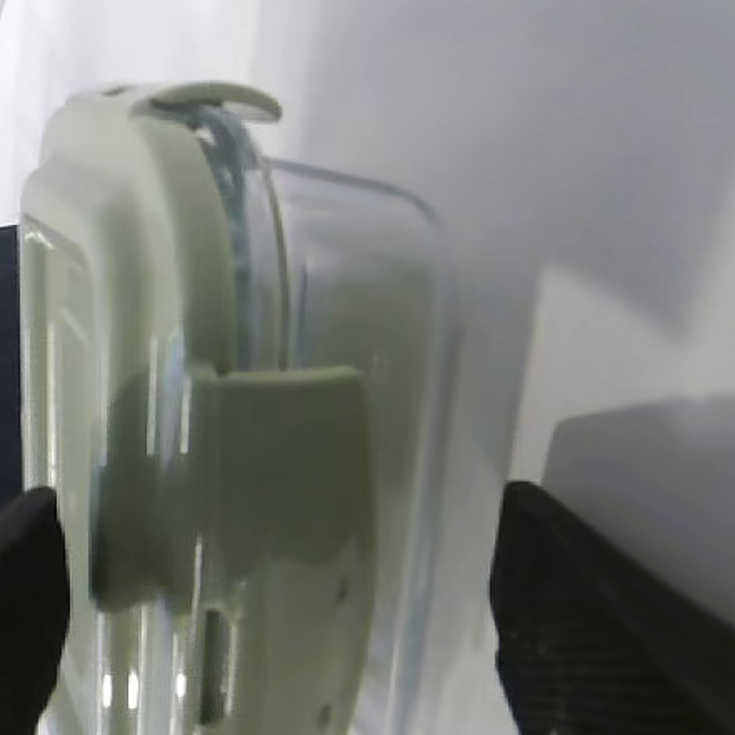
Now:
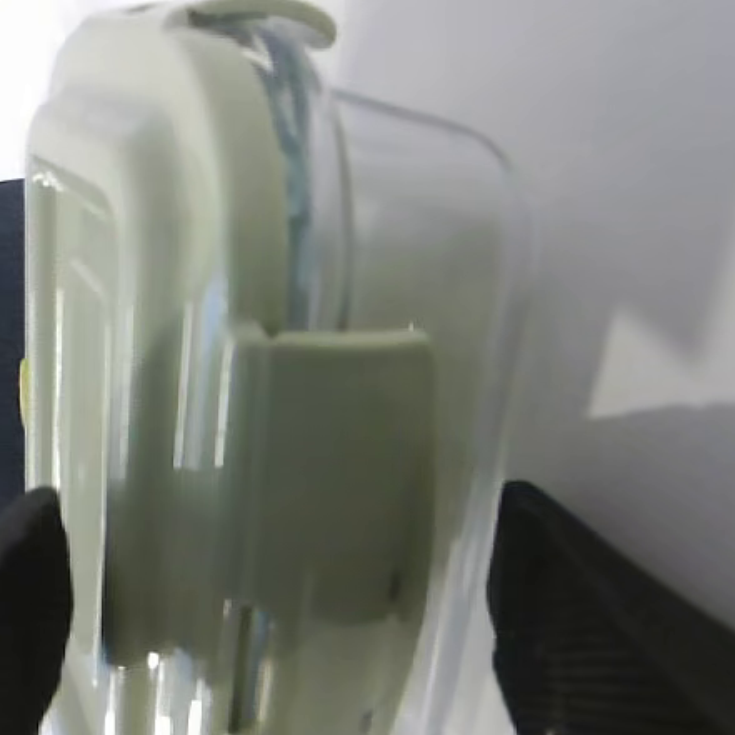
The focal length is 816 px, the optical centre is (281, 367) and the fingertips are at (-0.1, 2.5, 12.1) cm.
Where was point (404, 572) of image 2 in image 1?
[351, 576]
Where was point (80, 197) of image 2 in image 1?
[66, 254]
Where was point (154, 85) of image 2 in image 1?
[121, 163]
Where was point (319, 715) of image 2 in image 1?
[282, 709]
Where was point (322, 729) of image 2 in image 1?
[286, 722]
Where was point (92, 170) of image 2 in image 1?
[74, 233]
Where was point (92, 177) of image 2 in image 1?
[74, 238]
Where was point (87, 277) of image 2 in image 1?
[73, 324]
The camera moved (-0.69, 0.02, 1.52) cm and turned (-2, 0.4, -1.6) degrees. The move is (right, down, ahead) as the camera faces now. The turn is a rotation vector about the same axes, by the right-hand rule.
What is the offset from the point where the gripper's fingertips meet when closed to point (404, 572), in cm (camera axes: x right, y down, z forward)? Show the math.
In image 1: (351, 576)
Lens distortion: small
Without the rotation = (351, 576) rotated by (2, -0.4, 1.6) degrees = (339, 548)
Parallax in x = 339 - 404 = -65 px
Pixels from centre = 339 - 281 = 58 px
Depth = (focal length * move right - pixels from centre * move ahead) / parallax = (816 * (-0.69) - 58 * 1.52) / (-65) = (-563.04 - 88.16) / (-65) = -651.2 / (-65) = 10.0 cm
Right of the camera = (x - centre x) * depth / focal length = (404 - 281) * 10.0 / 816 = 1.5 cm
Down from the camera = (y - centre y) * depth / focal length = (572 - 367) * 10.0 / 816 = 2.5 cm
From the fingertips = (right, down, depth) - fingertips = (1.5, 2.5, 10.0) - (-0.1, 2.5, 12.1) = (1.6, 0.0, -2.1) cm
Between the fingers? yes
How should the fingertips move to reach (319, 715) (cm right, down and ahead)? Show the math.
In image 1: (282, 709)
Lens distortion: small
Without the rotation = (282, 709) rotated by (2, -0.4, 1.6) degrees = (267, 676)
Parallax in x = 267 - 319 = -52 px
Pixels from centre = 267 - 281 = -14 px
Depth = (focal length * move right - pixels from centre * move ahead) / parallax = (816 * (-0.69) - (-14) * 1.52) / (-52) = (-563.04 - (-21.28)) / (-52) = -541.76 / (-52) = 10.4 cm
Right of the camera = (x - centre x) * depth / focal length = (319 - 281) * 10.4 / 816 = 0.5 cm
Down from the camera = (y - centre y) * depth / focal length = (715 - 367) * 10.4 / 816 = 4.4 cm
From the fingertips = (right, down, depth) - fingertips = (0.5, 4.4, 10.4) - (-0.1, 2.5, 12.1) = (0.6, 1.9, -1.7) cm
Between the fingers? yes
